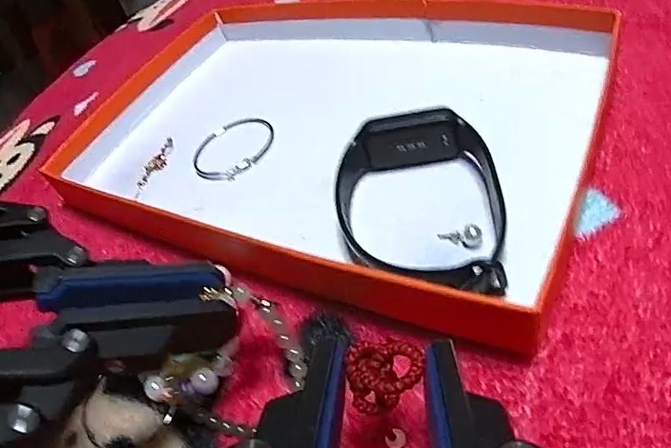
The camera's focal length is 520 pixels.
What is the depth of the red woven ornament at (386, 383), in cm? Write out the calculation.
Actual size ≈ 1.7 cm
Edge pixels: (381, 343), (390, 409)
Apparent size = √((390 − 381)² + (409 − 343)²) = 67 px
Depth = focal length × actual size / apparent size = 520 × 1.7 / 67 = 13.2 cm
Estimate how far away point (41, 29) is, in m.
2.20
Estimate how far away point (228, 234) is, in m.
0.18
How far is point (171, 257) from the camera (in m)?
0.23
